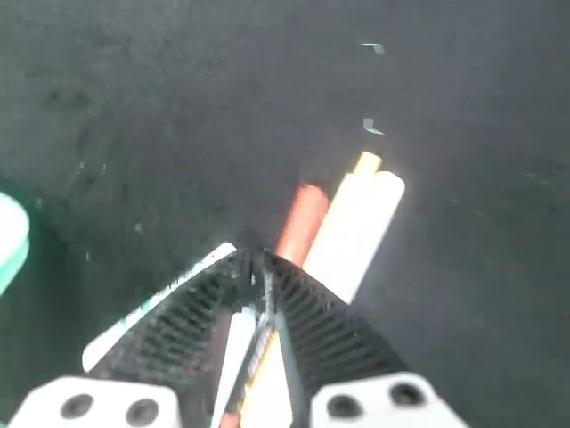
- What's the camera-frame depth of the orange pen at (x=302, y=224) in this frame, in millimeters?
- Maybe 170 mm.
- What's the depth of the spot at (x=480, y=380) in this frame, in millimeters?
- Maybe 199 mm.
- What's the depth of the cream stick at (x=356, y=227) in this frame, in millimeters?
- Maybe 179 mm.
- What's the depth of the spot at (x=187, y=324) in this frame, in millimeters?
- Maybe 97 mm.
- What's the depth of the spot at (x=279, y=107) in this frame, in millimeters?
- Maybe 173 mm.
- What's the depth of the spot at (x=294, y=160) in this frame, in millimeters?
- Maybe 177 mm.
